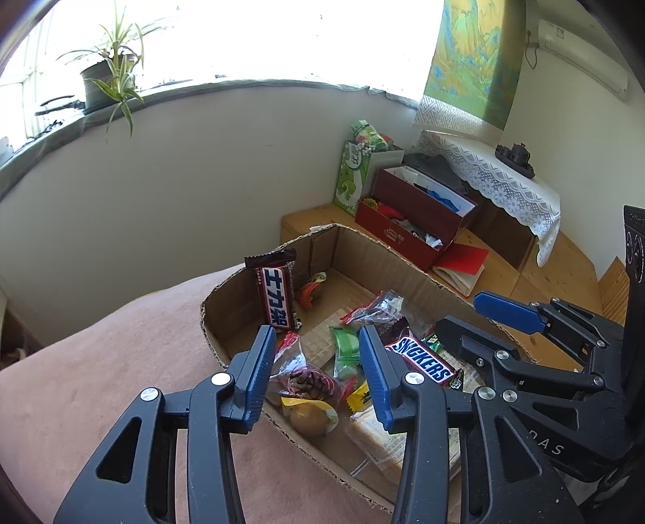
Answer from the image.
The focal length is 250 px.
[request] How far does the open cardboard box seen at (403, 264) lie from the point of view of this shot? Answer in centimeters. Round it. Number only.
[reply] 22
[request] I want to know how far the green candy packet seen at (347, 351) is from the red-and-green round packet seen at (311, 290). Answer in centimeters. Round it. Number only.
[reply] 7
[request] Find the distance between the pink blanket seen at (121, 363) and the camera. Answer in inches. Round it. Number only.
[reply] 7
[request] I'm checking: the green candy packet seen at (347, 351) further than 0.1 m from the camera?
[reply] Yes.
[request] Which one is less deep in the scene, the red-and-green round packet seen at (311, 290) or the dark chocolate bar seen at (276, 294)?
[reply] dark chocolate bar
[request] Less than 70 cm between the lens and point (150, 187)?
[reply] Yes.
